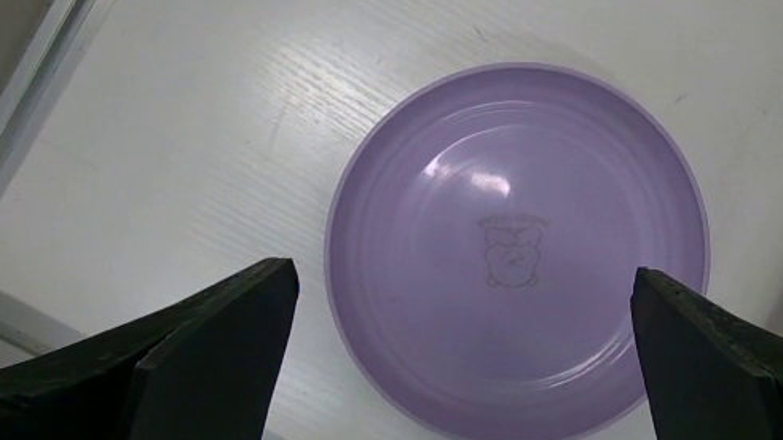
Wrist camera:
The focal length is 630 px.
(1) Give me the fingertip distance to the lavender round plastic plate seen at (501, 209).
Solution: Roughly 19.1 cm.
